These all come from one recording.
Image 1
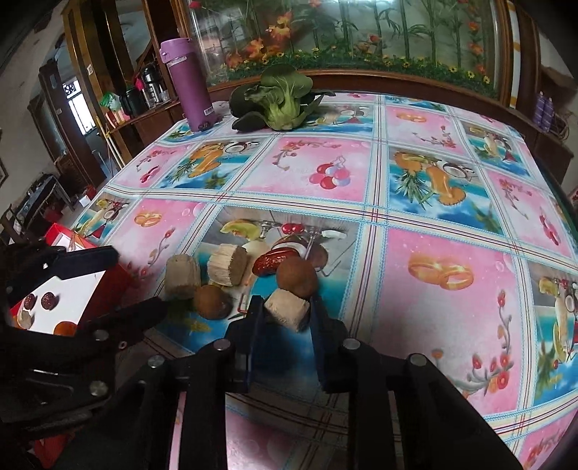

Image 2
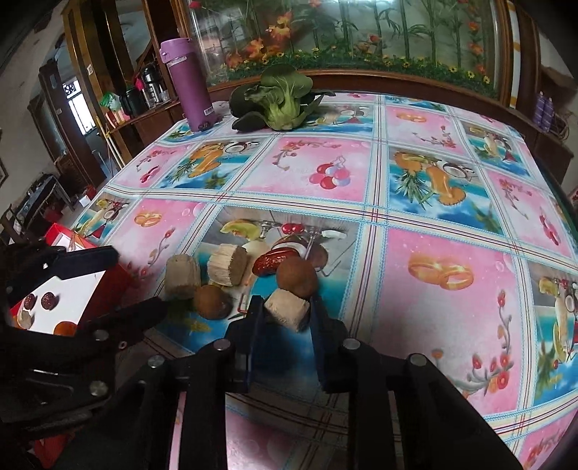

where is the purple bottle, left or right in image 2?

Left

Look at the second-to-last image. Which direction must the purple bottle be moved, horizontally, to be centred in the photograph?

Right

